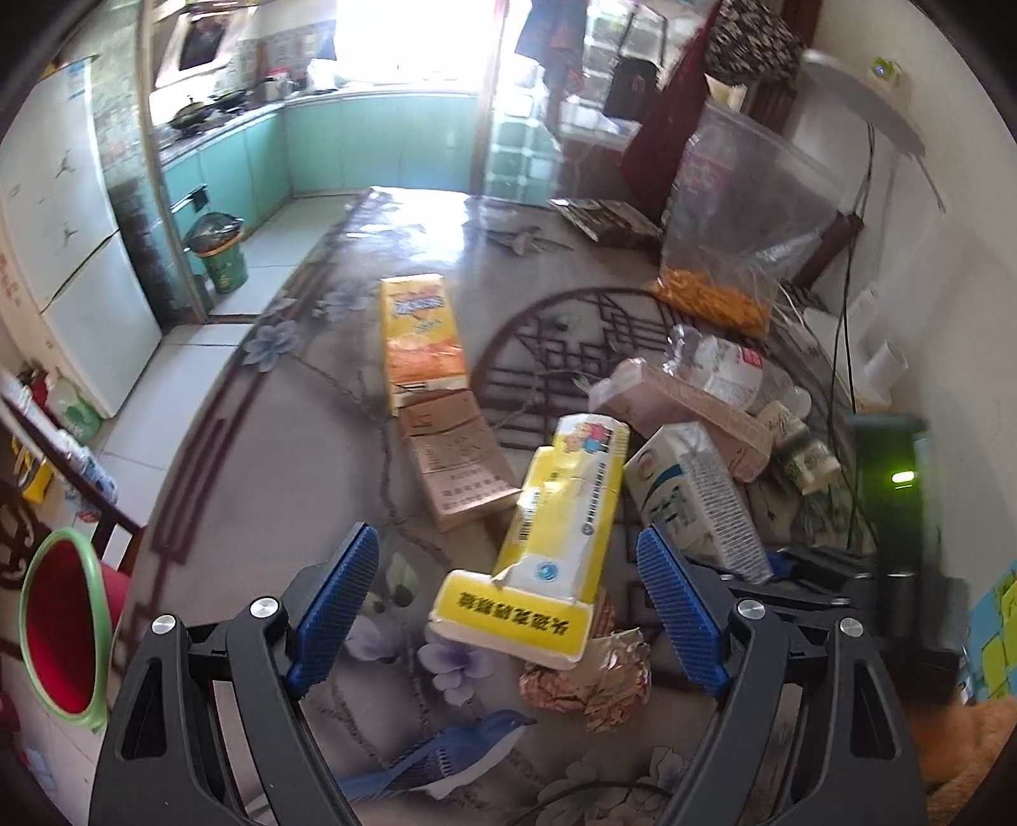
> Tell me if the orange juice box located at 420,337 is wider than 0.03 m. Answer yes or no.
Yes
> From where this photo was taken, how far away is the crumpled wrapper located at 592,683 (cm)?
15.3 cm
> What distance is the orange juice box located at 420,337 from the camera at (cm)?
28.4 cm
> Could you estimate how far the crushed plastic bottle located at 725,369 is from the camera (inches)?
11.6 in
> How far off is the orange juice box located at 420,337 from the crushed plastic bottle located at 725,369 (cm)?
25.2 cm
